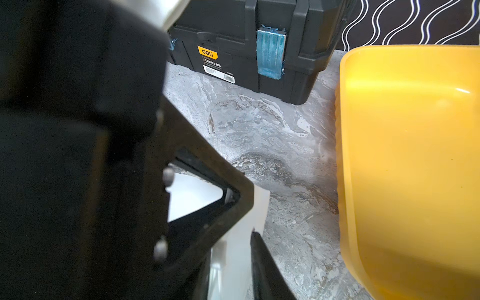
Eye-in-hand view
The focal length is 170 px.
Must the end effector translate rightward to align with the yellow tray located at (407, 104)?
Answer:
Yes
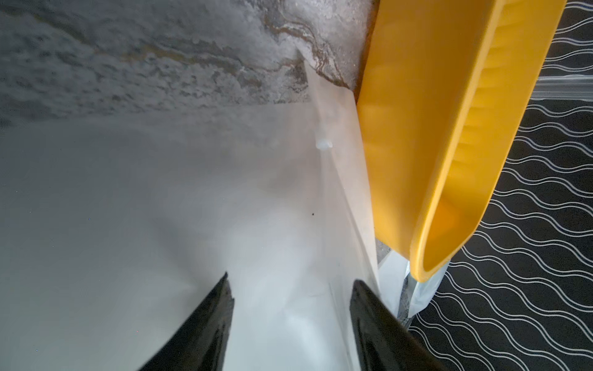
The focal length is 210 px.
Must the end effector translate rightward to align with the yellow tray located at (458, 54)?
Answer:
Yes
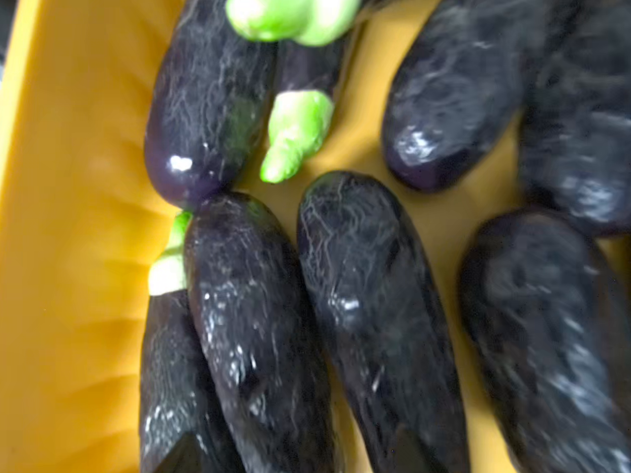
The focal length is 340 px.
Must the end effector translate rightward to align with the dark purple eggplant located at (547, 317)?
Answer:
Yes
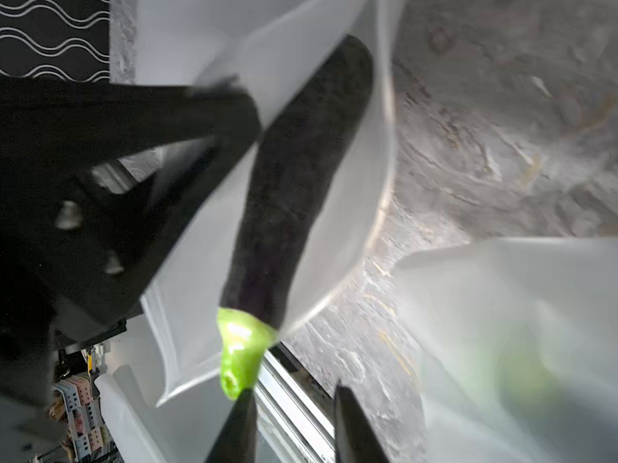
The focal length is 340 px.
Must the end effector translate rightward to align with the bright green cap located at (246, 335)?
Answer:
No
